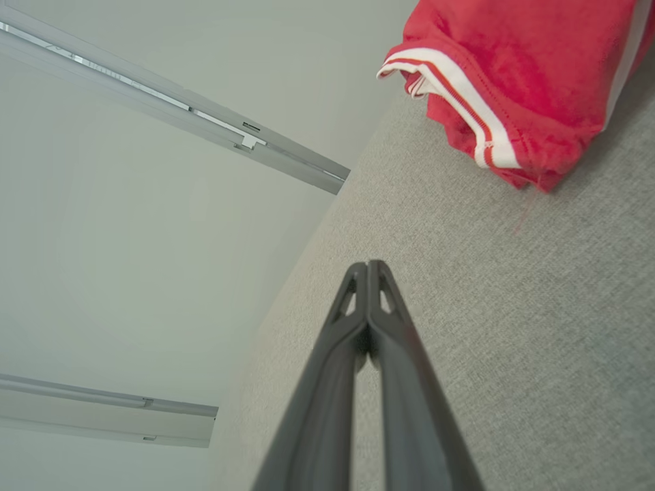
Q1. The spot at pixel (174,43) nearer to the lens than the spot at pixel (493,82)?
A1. no

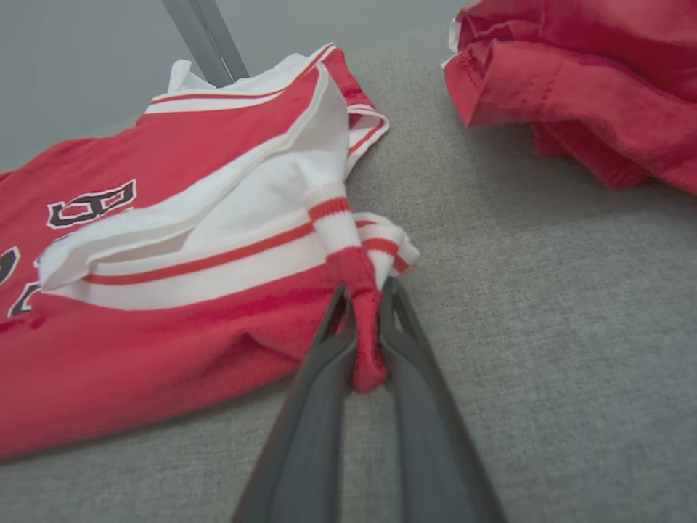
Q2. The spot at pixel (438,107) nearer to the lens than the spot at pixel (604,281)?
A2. no

